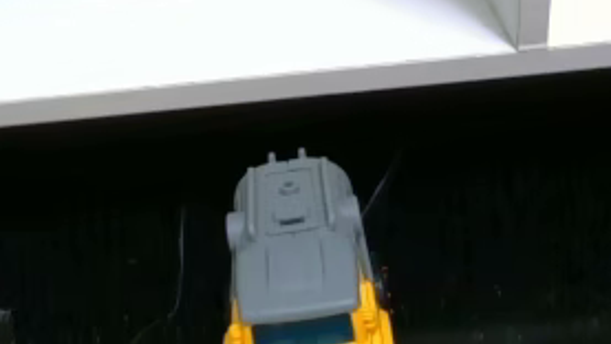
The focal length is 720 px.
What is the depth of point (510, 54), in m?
0.28
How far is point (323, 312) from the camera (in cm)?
22.3
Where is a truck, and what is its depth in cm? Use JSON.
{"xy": [307, 340], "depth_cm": 22.9}
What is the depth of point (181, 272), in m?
0.34
